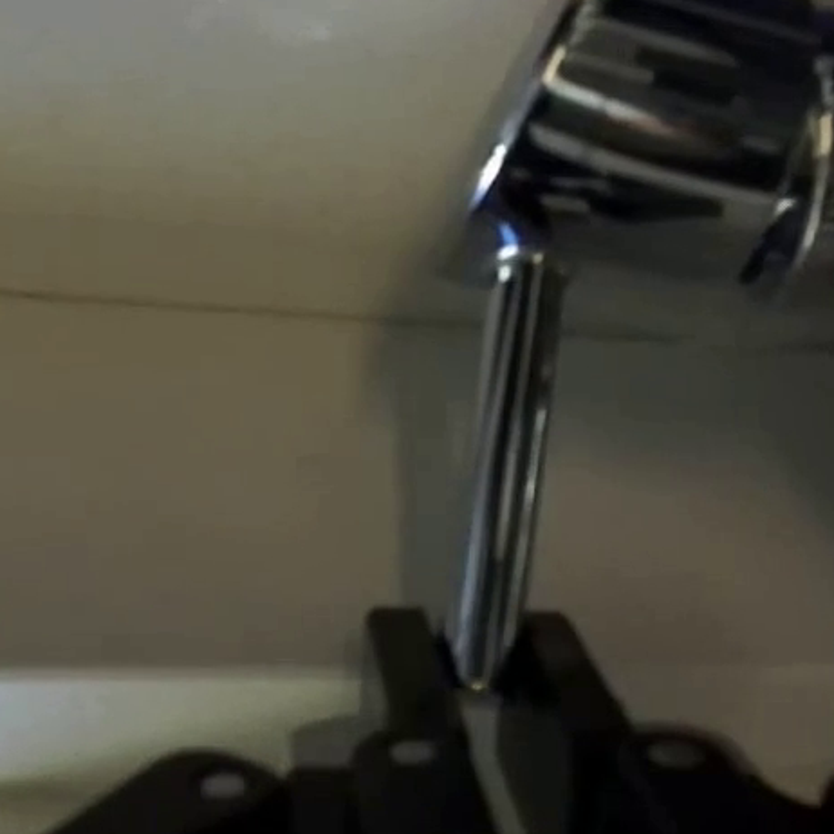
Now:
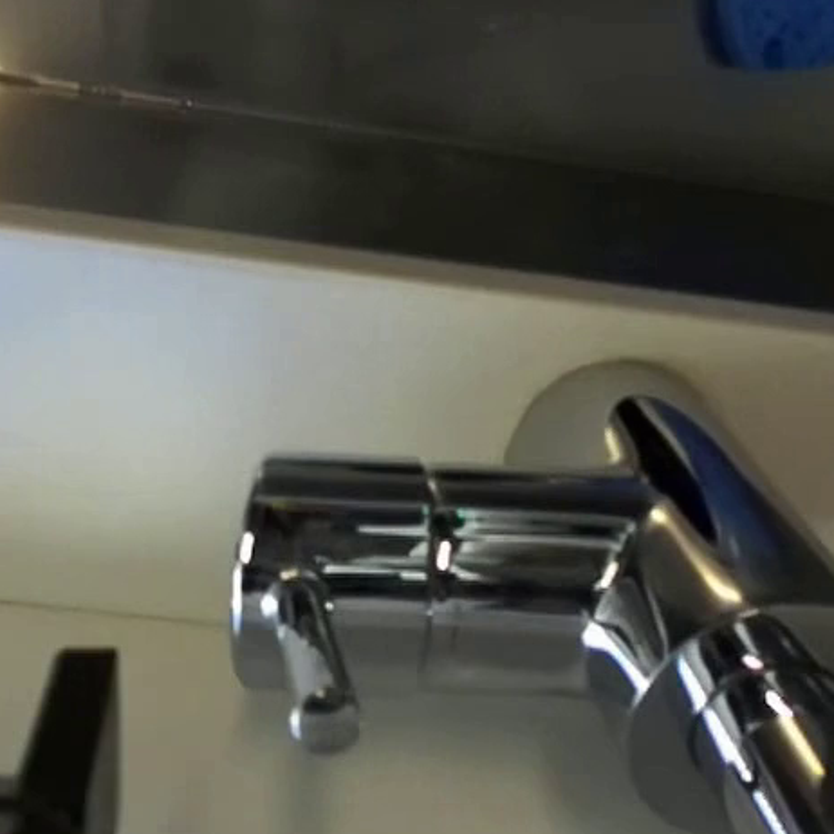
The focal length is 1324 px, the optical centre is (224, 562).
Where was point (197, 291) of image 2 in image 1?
out of view
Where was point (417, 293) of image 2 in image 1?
out of view
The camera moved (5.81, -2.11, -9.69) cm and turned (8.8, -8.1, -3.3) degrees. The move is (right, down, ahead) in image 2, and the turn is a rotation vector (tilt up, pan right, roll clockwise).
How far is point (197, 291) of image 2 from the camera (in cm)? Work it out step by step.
Match in image 1: out of view, so can't triangulate
Depth by eye ≈ 30.3 cm
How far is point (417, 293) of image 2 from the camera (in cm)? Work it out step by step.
Match in image 1: out of view, so can't triangulate
Depth by eye ≈ 30.5 cm
